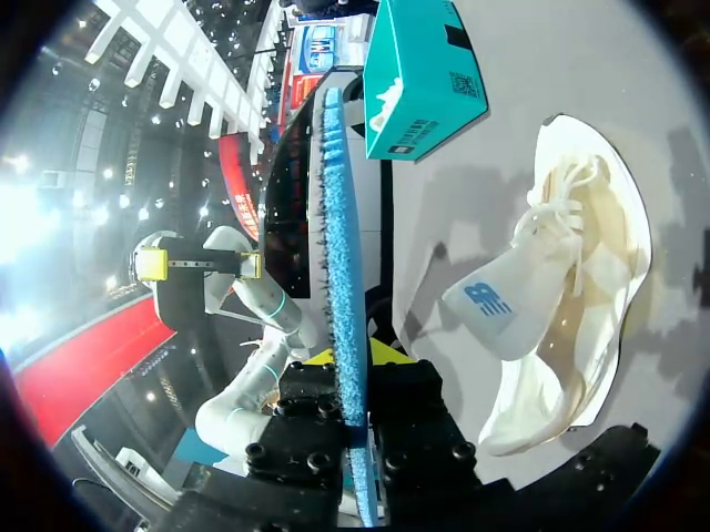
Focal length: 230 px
Please tell me the depth of pixel (411, 249) as seen from the camera. (Unit: metres) Format: JSON

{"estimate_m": 0.72}

How far from the camera would you say pixel (169, 153) is in metres? Format: JSON

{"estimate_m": 3.34}

Pixel (193, 147) or pixel (282, 71), which one's closer? Format: JSON

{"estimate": "pixel (193, 147)"}

distance pixel (169, 153) and pixel (411, 249)
(Unit: metres) Format: JSON

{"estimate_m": 5.33}

Order pixel (371, 193) and pixel (517, 205) by distance to the camera: which is closest? Format: JSON

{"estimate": "pixel (517, 205)"}

What distance is pixel (507, 114) from the camera at in metres? Format: JSON

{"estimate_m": 0.23}

